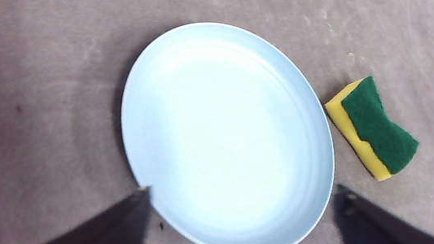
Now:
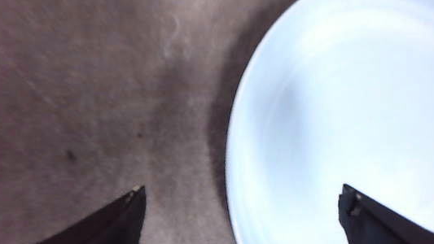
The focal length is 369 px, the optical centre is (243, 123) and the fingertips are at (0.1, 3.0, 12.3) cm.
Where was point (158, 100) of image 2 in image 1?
[78, 83]
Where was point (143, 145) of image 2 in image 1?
[67, 108]
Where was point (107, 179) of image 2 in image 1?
[41, 125]
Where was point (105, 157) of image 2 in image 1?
[41, 112]
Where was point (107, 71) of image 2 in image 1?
[46, 62]
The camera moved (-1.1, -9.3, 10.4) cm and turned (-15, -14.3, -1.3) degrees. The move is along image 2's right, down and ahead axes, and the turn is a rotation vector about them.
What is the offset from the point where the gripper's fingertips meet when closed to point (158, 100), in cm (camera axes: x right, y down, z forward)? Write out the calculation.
Same point in image 1: (78, 83)
Lens distortion: small
Without the rotation = (78, 83) rotated by (15, 14.3, 1.3) degrees = (175, -16)
Parallax in y = -16 - 100 = -116 px
Pixels from centre = -16 - 123 = -139 px
Depth = (focal length * move down - pixels from centre * move ahead) / parallax = (369 * (-9.3) - (-139) * 10.4) / (-116) = (-3431.7 - (-1445.6)) / (-116) = -1986.1 / (-116) = 17.1 cm
Right of the camera = (x - centre x) * depth / focal length = (158 - 243) * 17.1 / 369 = -3.9 cm
Down from the camera = (y - centre y) * depth / focal length = (100 - 123) * 17.1 / 369 = -1.1 cm
From the fingertips = (right, down, depth) - fingertips = (-3.9, -1.1, 17.1) - (0.1, 3.0, 12.3) = (-4.0, -4.1, 4.8) cm
Would the fingertips close on that exact spot? no
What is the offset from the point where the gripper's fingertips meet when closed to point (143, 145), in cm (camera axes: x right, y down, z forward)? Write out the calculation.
Same point in image 1: (67, 108)
Lens distortion: small
Without the rotation = (67, 108) rotated by (15, 14.3, 1.3) degrees = (167, 10)
Parallax in y = 10 - 145 = -135 px
Pixels from centre = 10 - 123 = -113 px
Depth = (focal length * move down - pixels from centre * move ahead) / parallax = (369 * (-9.3) - (-113) * 10.4) / (-135) = (-3431.7 - (-1175.2)) / (-135) = -2256.5 / (-135) = 16.7 cm
Right of the camera = (x - centre x) * depth / focal length = (143 - 243) * 16.7 / 369 = -4.5 cm
Down from the camera = (y - centre y) * depth / focal length = (145 - 123) * 16.7 / 369 = 1.0 cm
From the fingertips = (right, down, depth) - fingertips = (-4.5, 1.0, 16.7) - (0.1, 3.0, 12.3) = (-4.6, -2.0, 4.4) cm
Would the fingertips close on that exact spot? no
